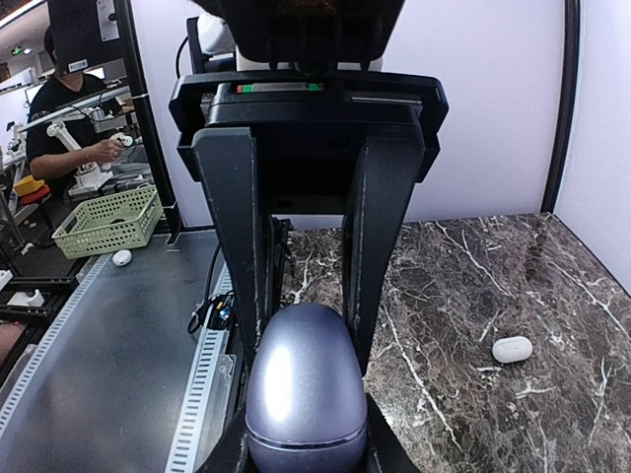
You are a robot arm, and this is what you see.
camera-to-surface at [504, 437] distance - 32.6 cm
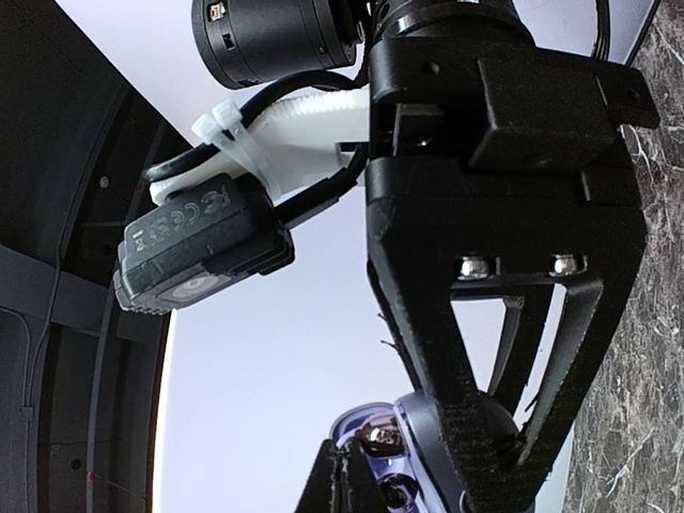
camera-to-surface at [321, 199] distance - 10.0 cm
